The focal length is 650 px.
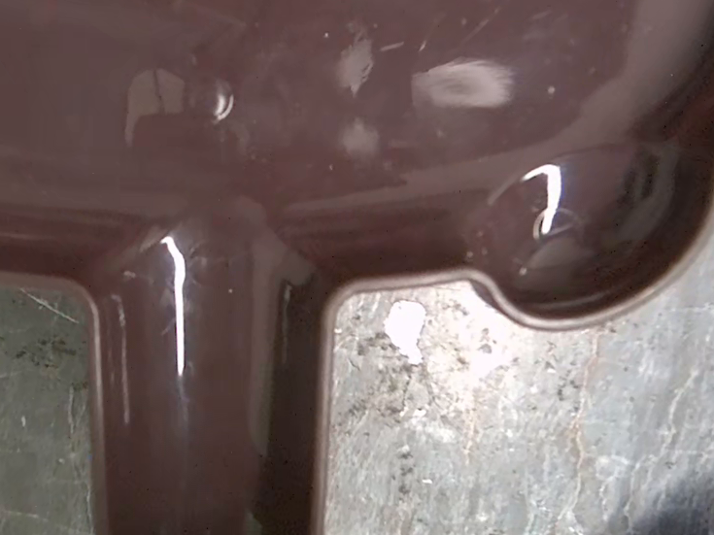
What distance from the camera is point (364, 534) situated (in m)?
0.152

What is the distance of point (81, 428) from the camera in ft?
0.436

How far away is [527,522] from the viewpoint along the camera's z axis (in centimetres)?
15.8

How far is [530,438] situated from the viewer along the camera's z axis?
0.151 metres

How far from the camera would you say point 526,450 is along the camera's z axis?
0.496 ft

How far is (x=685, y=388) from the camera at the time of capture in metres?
0.152

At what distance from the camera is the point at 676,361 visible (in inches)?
5.90

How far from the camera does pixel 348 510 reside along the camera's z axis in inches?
5.89

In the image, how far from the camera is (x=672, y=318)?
0.481 feet
